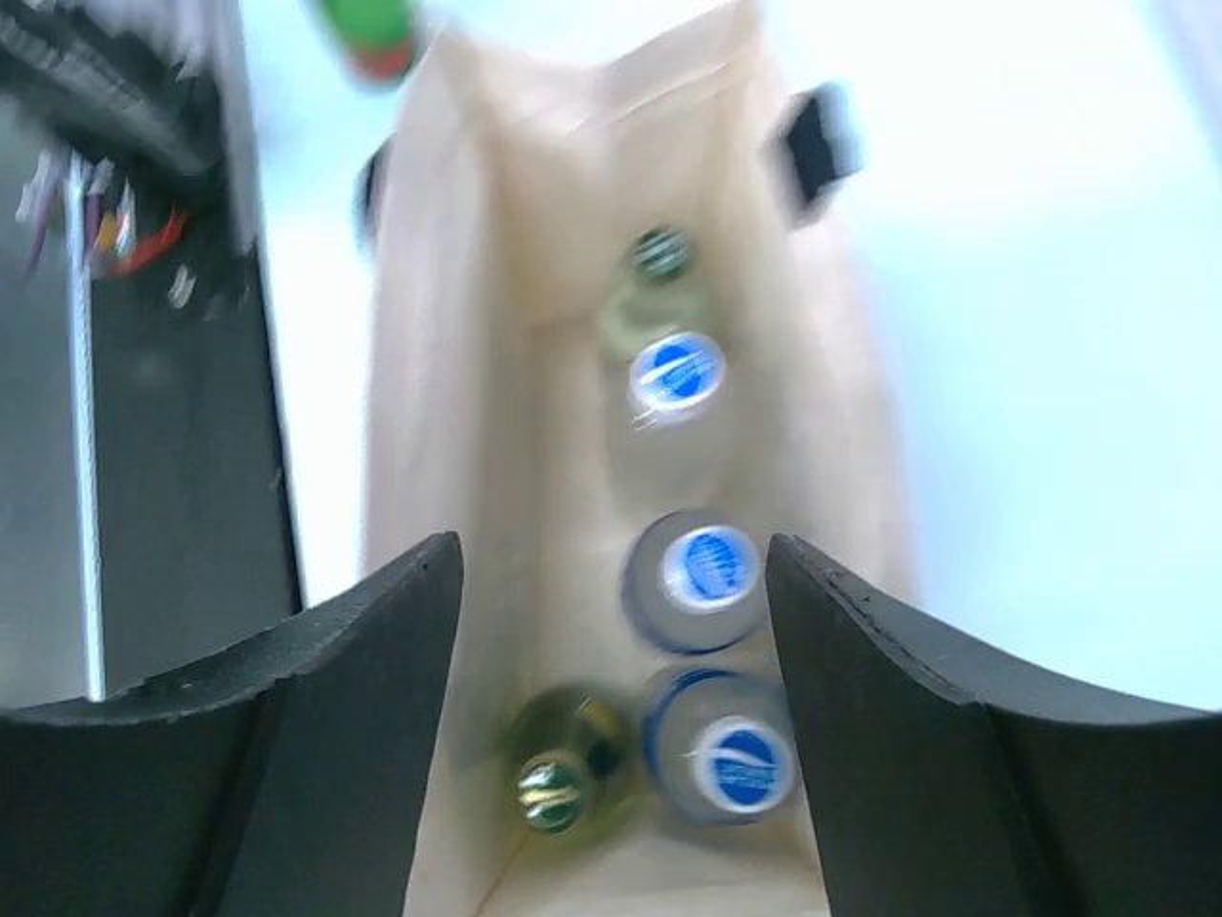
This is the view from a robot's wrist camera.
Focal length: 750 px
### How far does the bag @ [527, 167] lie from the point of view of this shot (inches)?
13.3in.

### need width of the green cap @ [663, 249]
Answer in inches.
Roughly 1.0in.

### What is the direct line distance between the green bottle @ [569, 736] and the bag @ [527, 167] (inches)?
Roughly 10.1in.

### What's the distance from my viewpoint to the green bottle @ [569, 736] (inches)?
I'd say 13.2in.

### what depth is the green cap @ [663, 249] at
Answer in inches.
About 13.5in.

